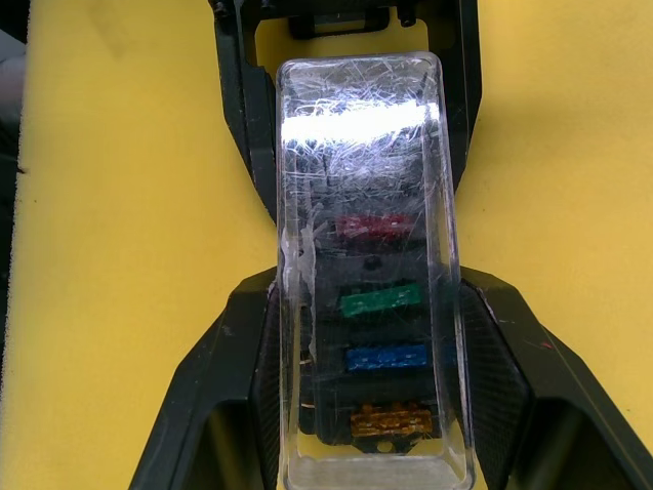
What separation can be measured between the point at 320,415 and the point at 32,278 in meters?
0.116

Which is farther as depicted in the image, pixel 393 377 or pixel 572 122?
pixel 572 122

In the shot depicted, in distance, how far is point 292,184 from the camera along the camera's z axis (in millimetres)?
95

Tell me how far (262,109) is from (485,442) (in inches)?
3.98

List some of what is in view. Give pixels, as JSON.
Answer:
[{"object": "clear cover", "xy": [369, 256]}]

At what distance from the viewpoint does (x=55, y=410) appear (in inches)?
5.12

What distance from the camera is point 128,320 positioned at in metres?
0.132

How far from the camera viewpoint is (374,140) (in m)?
0.095

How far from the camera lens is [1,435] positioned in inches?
5.10

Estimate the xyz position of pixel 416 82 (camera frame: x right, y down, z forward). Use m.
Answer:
(0.022, -0.040, 0.098)

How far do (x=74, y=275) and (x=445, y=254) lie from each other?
12.4 cm

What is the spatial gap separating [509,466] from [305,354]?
0.147 ft

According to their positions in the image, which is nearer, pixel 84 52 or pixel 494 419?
pixel 494 419

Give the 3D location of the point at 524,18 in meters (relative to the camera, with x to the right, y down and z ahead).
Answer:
(0.071, -0.081, 0.140)

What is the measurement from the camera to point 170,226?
5.30 inches

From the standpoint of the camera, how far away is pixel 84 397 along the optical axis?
5.11 inches

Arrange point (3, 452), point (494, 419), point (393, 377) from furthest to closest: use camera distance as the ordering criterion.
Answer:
point (3, 452), point (393, 377), point (494, 419)

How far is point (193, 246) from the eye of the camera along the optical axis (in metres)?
0.133
